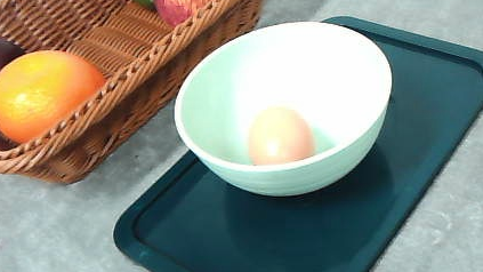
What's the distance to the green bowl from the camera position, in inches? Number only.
14.1
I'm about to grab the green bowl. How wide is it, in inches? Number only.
5.0
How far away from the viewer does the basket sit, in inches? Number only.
18.5
